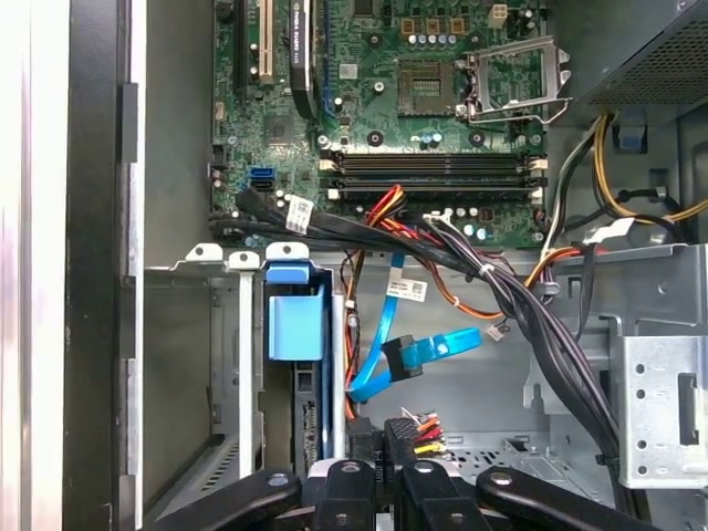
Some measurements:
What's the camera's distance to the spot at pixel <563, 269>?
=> That's 28.7 centimeters.
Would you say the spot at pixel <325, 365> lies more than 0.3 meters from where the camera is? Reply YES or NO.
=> NO
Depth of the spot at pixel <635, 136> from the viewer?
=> Approximately 33.3 centimeters.
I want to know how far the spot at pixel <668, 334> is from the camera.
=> Roughly 19.5 centimeters.
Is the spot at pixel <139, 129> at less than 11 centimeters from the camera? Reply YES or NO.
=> NO
